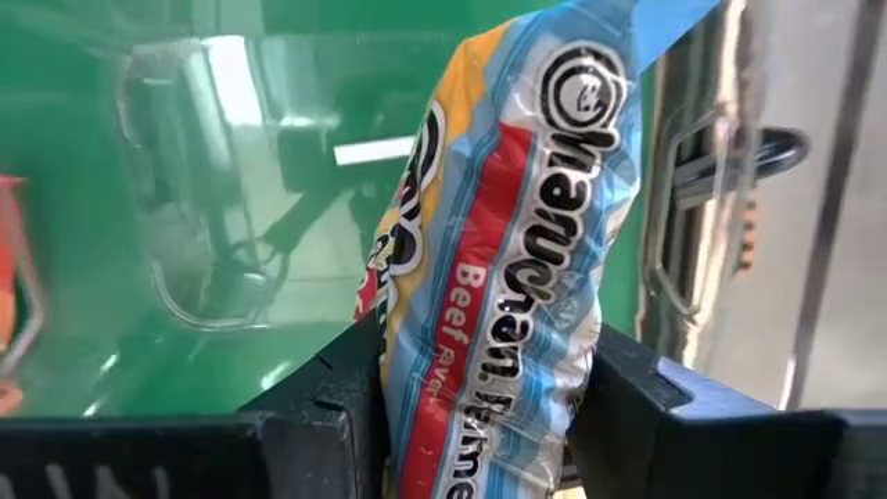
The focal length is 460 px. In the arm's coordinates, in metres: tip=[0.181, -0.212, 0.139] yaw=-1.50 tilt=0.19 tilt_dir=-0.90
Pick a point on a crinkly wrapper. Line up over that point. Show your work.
Crinkly wrapper: at (459, 430)
Going straight down, the gripper lands at: (485, 326)
Gap right in the picture ≈ -0.013 m
Gap up in the picture ≈ 0.000 m
Picture right, in the arm's axes = (cos(yaw), sin(yaw)) = (cos(-1.50), sin(-1.50)) = (0.071, -0.997)
Picture up, in the arm's axes = (-sin(yaw), cos(yaw)) = (0.997, 0.071)
Move = gap right × picture right + gap up × picture up = -0.013 × (0.071, -0.997) + 0.000 × (0.997, 0.071) = (-0.001, 0.013) m
Goal = tip + move = (0.181, -0.212) + (-0.001, 0.013) = (0.180, -0.199) m
Distance to move = √((-0.001)² + 0.013²) = 0.013 m
Lined up already (within 0.02 m)? 0.013 < 0.02, so yes
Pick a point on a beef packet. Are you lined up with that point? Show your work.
Beef packet: at (478, 347)
Going straight down, the gripper lands at: (485, 326)
Gap right in the picture ≈ -0.010 m
Gap up in the picture ≈ 0.013 m, after correcting for the viewing angle (in raw pixels, the point is below the landing spot)
Picture right, in the arm's axes = (cos(yaw), sin(yaw)) = (cos(-1.50), sin(-1.50)) = (0.071, -0.997)
Picture up, in the arm's axes = (-sin(yaw), cos(yaw)) = (0.997, 0.071)
Move = gap right × picture right + gap up × picture up = -0.010 × (0.071, -0.997) + 0.013 × (0.997, 0.071) = (0.012, 0.011) m
Goal = tip + move = (0.181, -0.212) + (0.012, 0.011) = (0.193, -0.201) m
Distance to move = √(0.012² + 0.011²) = 0.016 m
Lined up (within 0.02 m)? 0.016 < 0.02, so yes
